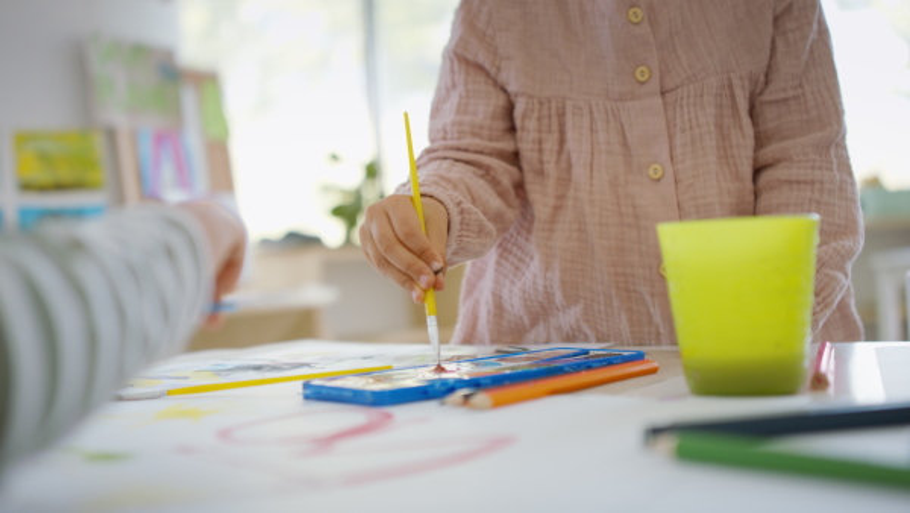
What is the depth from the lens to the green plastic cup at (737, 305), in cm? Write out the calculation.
Edge pixels: (737, 218), (737, 395)
Real size across the line of sight ≈ 10.2 cm
Size in pixels = 395 - 218 = 177 px
Focal length ≈ 840 px
Depth = focal length × real size / size in pixels = 840 × 10.2 / 177 = 48.4 cm
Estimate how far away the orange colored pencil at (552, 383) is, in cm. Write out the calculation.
Edge pixels: (445, 403), (659, 366)
Real size across the line of sight ≈ 13.5 cm
Size in pixels = √((659 - 445)² + (403 - 366)²) = 217 px
Depth = focal length × real size / size in pixels = 840 × 13.5 / 217 = 52.3 cm
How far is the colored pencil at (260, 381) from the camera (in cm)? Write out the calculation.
Edge pixels: (117, 394), (387, 369)
Real size across the line of sight ≈ 20.6 cm
Size in pixels = √((387 - 117)² + (394 - 369)²) = 271 px
Depth = focal length × real size / size in pixels = 840 × 20.6 / 271 = 63.9 cm
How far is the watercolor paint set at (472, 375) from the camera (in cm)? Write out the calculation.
Edge pixels: (305, 397), (644, 354)
Real size across the line of sight ≈ 22.7 cm
Size in pixels = √((644 - 305)² + (397 - 354)²) = 342 px
Depth = focal length × real size / size in pixels = 840 × 22.7 / 342 = 55.8 cm
